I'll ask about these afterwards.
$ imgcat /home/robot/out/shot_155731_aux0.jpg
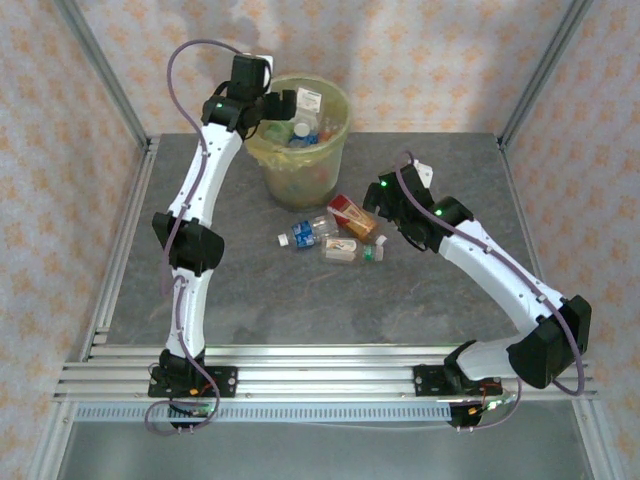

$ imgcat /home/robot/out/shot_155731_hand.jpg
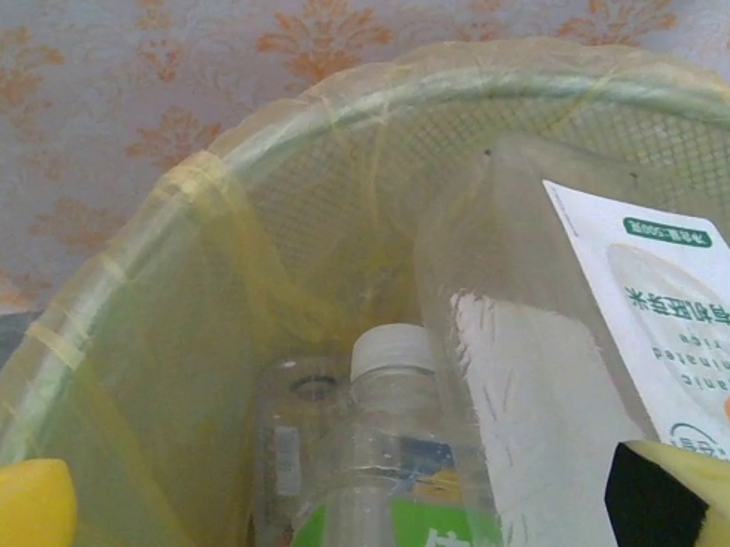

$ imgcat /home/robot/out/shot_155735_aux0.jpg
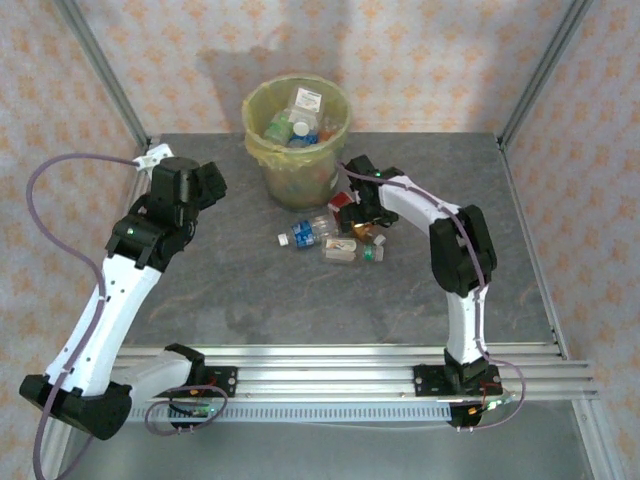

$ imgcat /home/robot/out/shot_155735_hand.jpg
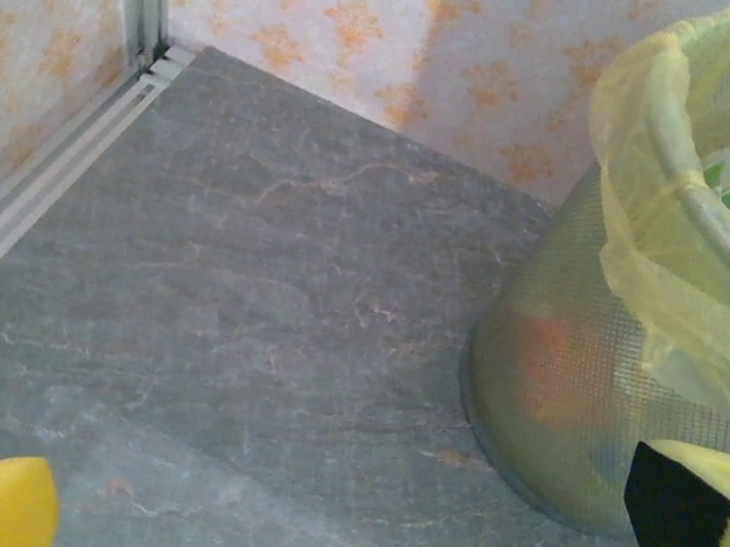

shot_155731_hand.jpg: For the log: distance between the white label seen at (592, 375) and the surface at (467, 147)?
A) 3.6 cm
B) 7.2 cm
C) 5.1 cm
B
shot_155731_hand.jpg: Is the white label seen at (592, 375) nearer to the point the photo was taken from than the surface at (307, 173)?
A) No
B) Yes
B
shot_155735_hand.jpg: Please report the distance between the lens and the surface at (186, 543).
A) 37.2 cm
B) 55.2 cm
A
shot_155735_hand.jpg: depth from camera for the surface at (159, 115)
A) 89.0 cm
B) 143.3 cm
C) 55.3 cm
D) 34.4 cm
C
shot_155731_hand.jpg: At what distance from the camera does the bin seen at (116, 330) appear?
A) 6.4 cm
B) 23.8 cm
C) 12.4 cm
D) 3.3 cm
C
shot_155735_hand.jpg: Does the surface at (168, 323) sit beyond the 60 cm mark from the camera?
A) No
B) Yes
A
